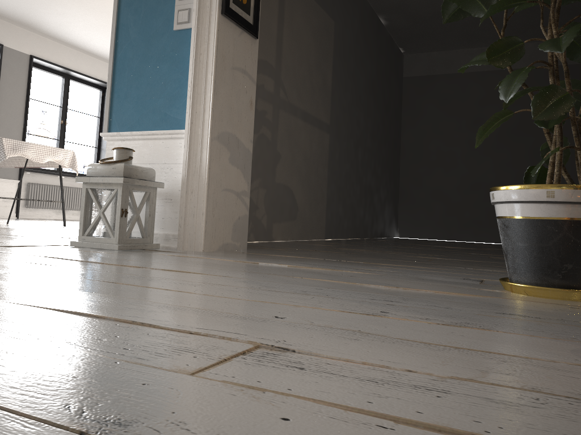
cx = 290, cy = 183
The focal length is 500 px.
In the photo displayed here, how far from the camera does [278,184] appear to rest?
13.5 feet

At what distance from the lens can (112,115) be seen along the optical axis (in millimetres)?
2743

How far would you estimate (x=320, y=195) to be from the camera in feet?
16.3

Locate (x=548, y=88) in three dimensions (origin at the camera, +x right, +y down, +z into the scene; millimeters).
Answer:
(692, -254, 1347)

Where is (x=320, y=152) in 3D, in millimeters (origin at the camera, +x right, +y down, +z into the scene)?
(293, -301, 4931)

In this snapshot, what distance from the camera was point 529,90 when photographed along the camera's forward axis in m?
1.48

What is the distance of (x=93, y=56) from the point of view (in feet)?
30.2

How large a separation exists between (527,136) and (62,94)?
7717 millimetres

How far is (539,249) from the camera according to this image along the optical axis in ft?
4.34

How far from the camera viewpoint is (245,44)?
8.91 feet

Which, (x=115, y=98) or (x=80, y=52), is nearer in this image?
(x=115, y=98)

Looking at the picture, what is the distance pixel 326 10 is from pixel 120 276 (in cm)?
429

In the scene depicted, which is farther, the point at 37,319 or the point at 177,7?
the point at 177,7

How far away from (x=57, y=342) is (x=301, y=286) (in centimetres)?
75

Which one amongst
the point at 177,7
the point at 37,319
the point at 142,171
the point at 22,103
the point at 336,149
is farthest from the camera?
the point at 22,103

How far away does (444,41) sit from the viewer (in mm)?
7585

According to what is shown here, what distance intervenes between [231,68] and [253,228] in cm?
147

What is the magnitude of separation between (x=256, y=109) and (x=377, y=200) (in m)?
3.55

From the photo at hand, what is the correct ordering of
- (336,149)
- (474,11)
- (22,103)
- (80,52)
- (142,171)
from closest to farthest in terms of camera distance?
(474,11) < (142,171) < (336,149) < (22,103) < (80,52)

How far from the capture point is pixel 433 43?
7.70m

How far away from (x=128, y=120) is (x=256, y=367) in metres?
2.35

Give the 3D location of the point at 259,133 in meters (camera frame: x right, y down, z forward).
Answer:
(-0.23, -0.37, 3.80)

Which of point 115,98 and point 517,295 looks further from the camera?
point 115,98
